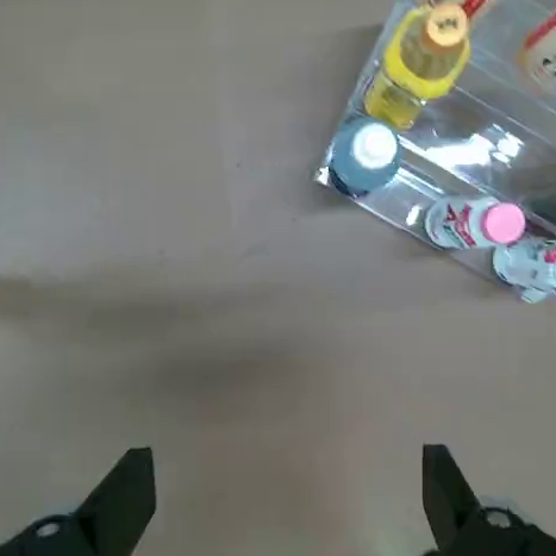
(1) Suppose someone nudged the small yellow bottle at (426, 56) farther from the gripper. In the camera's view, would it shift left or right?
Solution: Right
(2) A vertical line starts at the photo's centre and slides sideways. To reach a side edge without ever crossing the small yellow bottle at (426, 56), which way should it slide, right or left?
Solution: Left
